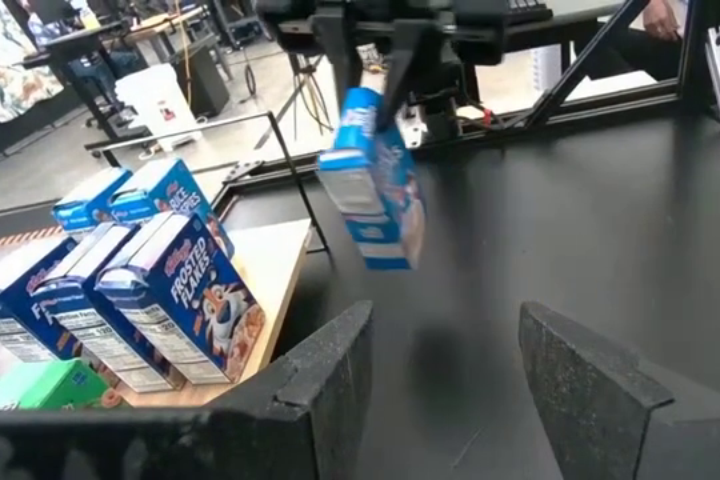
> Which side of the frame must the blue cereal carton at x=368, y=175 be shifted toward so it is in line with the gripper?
right
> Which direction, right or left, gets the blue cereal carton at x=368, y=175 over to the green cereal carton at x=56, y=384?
left
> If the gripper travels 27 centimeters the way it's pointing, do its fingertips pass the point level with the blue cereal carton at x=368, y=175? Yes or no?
Yes
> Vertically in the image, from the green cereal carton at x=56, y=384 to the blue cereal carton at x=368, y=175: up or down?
up
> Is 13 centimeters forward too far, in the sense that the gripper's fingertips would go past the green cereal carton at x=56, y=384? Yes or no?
Yes
